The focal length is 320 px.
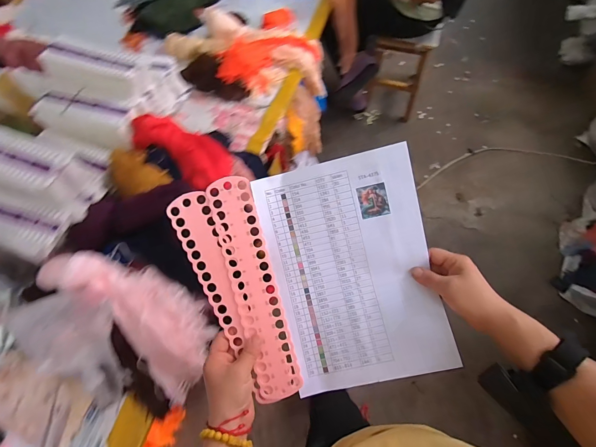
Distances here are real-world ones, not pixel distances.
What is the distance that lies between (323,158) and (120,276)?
3.984 feet

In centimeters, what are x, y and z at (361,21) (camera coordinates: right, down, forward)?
(28.4, -90.8, 142.4)

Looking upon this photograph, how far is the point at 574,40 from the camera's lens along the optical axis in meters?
2.012

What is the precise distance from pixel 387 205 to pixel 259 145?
54.3 cm

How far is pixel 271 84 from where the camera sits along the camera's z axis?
3.162 feet

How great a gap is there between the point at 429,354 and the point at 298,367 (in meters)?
0.170

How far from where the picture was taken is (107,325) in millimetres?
606

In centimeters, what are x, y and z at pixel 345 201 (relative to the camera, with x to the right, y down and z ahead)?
(6.3, -2.9, 41.8)

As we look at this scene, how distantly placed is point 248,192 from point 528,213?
5.337ft

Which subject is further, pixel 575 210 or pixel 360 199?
pixel 575 210

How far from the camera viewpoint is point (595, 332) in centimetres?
127.8

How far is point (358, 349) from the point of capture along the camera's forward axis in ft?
1.368

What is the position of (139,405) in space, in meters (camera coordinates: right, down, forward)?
(-0.309, 0.353, 0.615)

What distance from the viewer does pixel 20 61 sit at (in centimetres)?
97.5

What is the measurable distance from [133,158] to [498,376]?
0.770m

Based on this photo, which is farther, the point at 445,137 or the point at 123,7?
the point at 445,137

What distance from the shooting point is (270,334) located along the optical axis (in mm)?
413

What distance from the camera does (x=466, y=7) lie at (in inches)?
87.56

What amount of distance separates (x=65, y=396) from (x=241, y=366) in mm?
451

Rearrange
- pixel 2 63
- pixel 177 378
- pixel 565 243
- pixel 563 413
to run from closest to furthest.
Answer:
pixel 563 413
pixel 177 378
pixel 2 63
pixel 565 243

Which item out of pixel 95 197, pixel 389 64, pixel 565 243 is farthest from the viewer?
pixel 389 64

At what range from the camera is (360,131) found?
1.627 metres

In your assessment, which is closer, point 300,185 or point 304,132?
point 300,185
